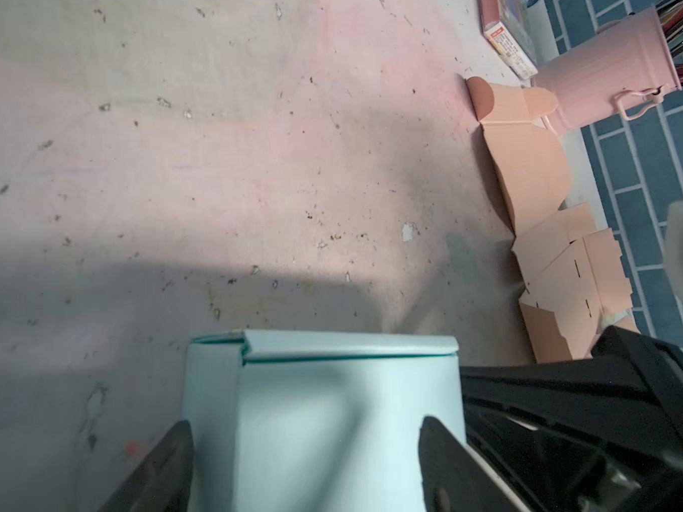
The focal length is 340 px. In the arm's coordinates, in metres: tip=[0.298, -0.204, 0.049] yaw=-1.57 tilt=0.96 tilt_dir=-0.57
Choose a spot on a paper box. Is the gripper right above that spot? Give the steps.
Paper box: at (305, 408)
Spot straight below the gripper: (300, 434)
Offset right in the image ≈ 0.000 m
Offset up in the image ≈ 0.007 m
Image right, in the arm's axes = (cos(yaw), sin(yaw)) = (cos(-1.57), sin(-1.57)) = (0.001, -1.000)
Image up, in the arm's axes = (-sin(yaw), cos(yaw)) = (1.000, 0.001)
Move = offset right × image right + offset up × image up = 0.000 × (0.001, -1.000) + 0.007 × (1.000, 0.001) = (0.007, 0.000) m
Goal = tip + move = (0.298, -0.204) + (0.007, 0.000) = (0.305, -0.204) m
Distance to move = √(0.007² + 0.000²) = 0.007 m
Lined up (within 0.02 m)? 0.007 < 0.02, so yes
